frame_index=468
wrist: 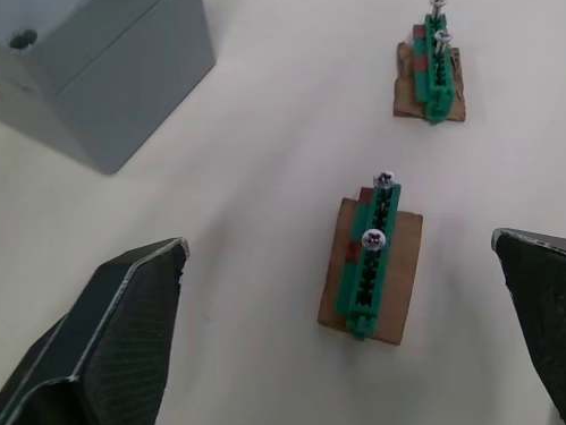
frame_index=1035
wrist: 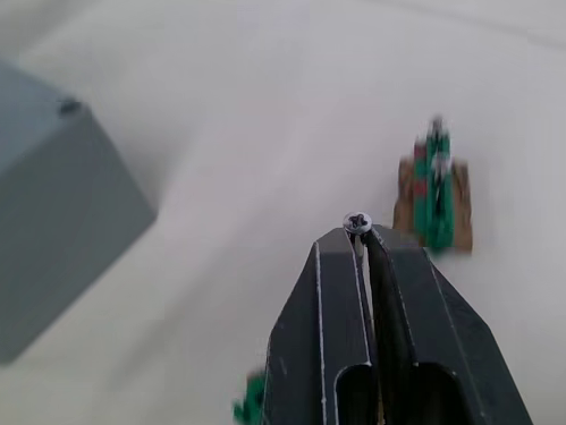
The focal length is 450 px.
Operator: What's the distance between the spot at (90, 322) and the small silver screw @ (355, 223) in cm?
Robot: 10.6 centimeters
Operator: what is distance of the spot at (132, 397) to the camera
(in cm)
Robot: 13.6 centimeters
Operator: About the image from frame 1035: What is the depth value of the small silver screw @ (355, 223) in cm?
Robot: 9.9 centimeters
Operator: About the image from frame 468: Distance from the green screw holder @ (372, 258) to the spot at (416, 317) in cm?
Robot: 2.3 centimeters
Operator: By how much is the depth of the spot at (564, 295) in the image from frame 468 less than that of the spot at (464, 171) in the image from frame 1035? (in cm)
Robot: 8.7 centimeters
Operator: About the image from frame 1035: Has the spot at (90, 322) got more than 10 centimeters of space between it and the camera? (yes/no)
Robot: yes
